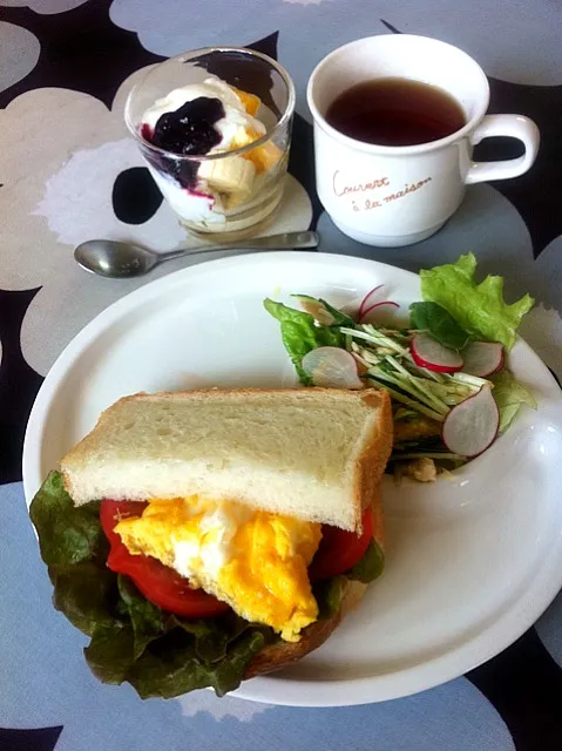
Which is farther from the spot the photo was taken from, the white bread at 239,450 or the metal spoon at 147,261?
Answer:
That's the metal spoon.
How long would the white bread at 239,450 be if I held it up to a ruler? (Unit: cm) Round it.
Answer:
About 13 centimetres, I think.
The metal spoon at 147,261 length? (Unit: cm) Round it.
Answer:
11 centimetres.
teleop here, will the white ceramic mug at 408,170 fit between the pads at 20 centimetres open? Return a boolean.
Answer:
True
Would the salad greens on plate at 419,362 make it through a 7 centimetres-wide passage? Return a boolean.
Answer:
False
